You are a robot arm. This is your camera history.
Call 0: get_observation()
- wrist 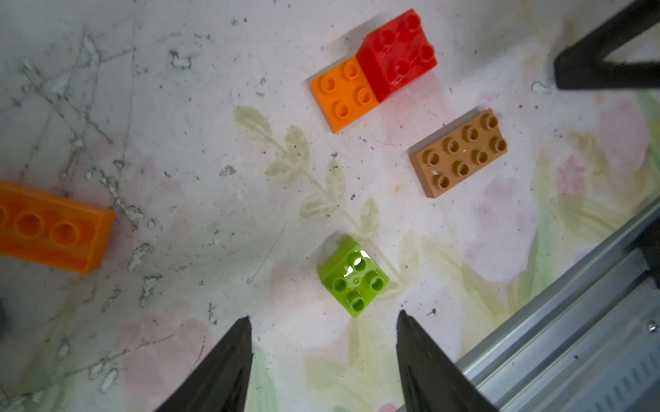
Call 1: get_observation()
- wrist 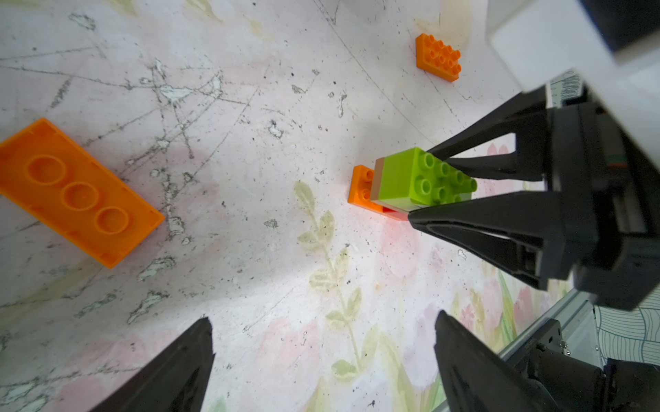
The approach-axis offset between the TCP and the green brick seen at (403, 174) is 3 inches.
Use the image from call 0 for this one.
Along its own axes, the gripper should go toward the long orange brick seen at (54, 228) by 5 inches left and 1 inch up.
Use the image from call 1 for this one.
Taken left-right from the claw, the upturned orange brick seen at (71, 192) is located 5 inches left.
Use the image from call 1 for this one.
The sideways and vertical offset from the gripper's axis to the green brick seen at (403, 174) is 2 inches right and 1 inch up.
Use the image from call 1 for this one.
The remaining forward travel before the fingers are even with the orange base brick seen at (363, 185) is 5 inches.
